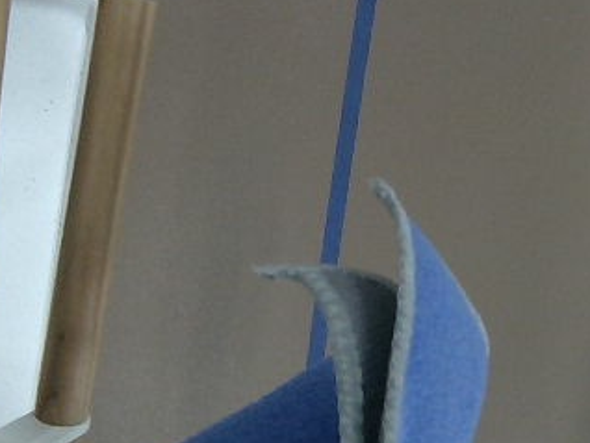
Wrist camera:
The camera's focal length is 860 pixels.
depth excess of pixel column 514, row 273 over pixel column 147, row 247 (mm):
121
pixel column 370, row 230 distance from viewpoint (mm):
420
pixel column 190, row 86 observed depth (mm):
352
